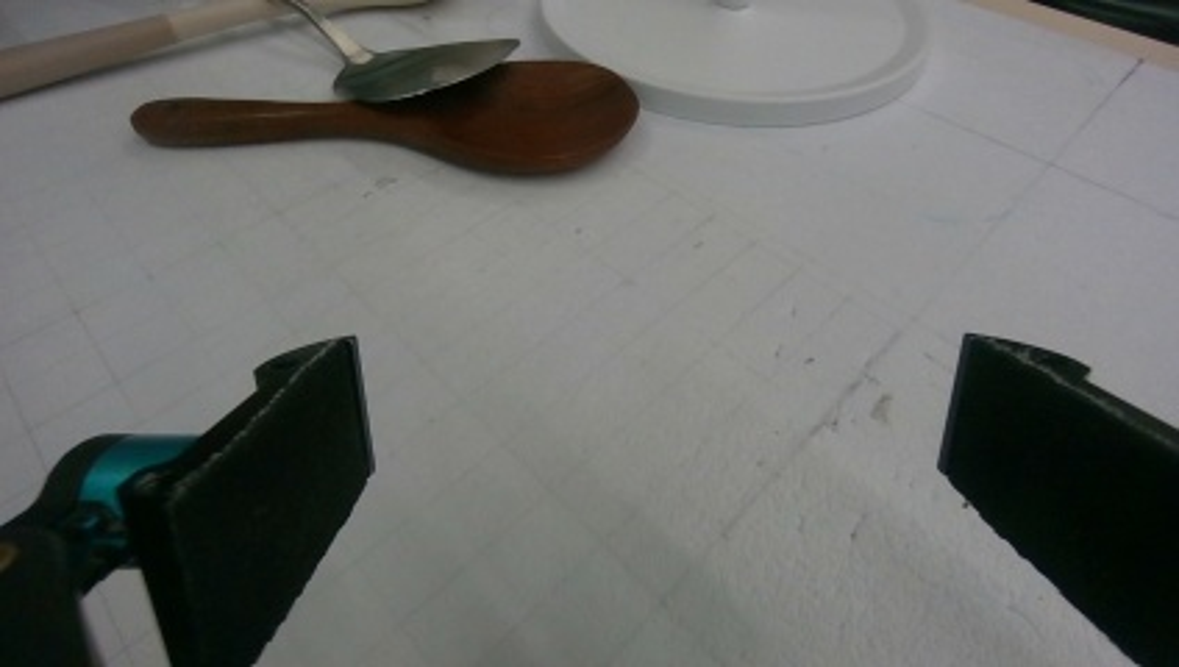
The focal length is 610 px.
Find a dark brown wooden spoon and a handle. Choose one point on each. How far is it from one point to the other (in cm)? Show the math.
Dark brown wooden spoon: at (535, 118), depth ≈ 25.6 cm
Handle: at (37, 62), depth ≈ 27.4 cm
Difference in the image plane ≈ 23.1 cm
Depth difference = 27.4 - 25.6 = 1.8 cm
Distance = √(difference in the image plane² + depth difference²) = √(23.1² + 1.8²) = 23.2 cm
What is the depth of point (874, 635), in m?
0.14
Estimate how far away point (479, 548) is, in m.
0.15
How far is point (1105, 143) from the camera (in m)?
0.27
